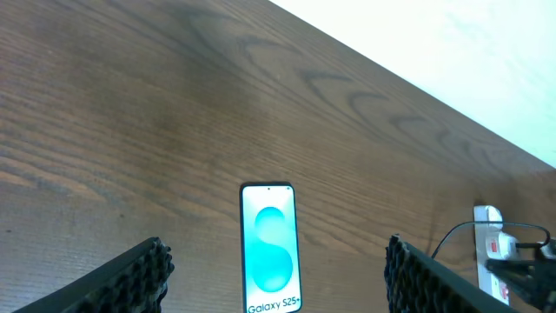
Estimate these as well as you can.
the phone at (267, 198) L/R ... Left.
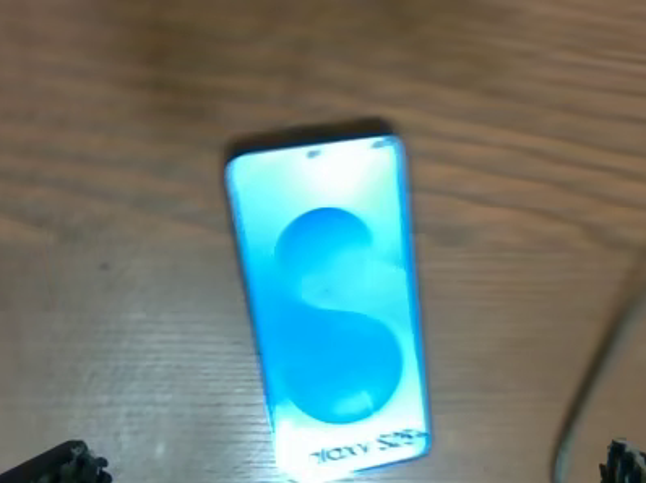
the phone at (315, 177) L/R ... Left.
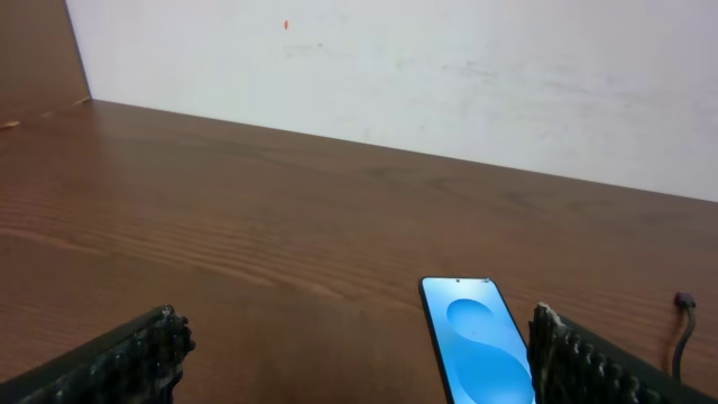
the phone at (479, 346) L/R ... Right.
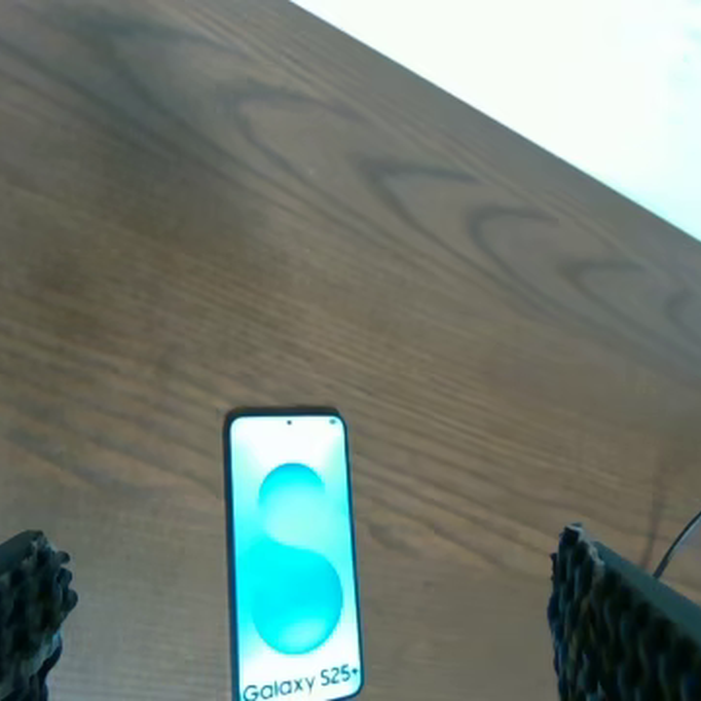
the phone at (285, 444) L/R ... Left.
